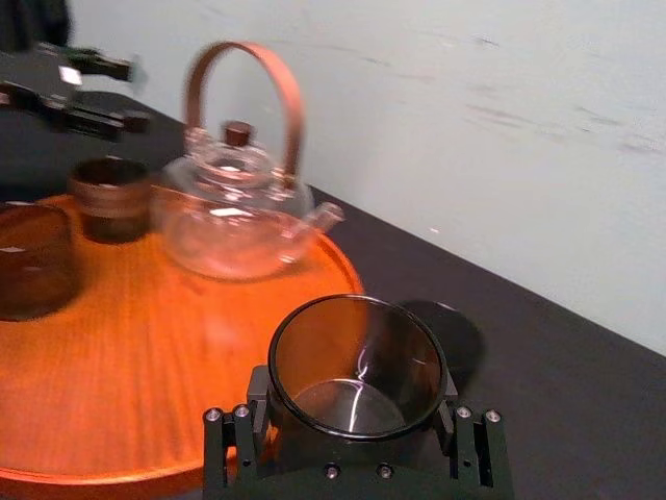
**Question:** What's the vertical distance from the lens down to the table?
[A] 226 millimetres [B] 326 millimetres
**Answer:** [A] 226 millimetres

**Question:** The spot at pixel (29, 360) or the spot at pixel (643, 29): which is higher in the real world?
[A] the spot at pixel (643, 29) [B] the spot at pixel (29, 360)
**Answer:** [A] the spot at pixel (643, 29)

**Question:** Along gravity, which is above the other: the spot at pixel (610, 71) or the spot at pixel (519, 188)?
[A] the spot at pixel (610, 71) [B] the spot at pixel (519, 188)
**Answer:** [A] the spot at pixel (610, 71)

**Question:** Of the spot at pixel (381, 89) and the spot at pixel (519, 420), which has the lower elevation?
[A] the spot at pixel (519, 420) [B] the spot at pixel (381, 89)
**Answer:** [A] the spot at pixel (519, 420)

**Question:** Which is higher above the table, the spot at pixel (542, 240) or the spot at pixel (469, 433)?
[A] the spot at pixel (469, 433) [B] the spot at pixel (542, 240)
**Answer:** [A] the spot at pixel (469, 433)

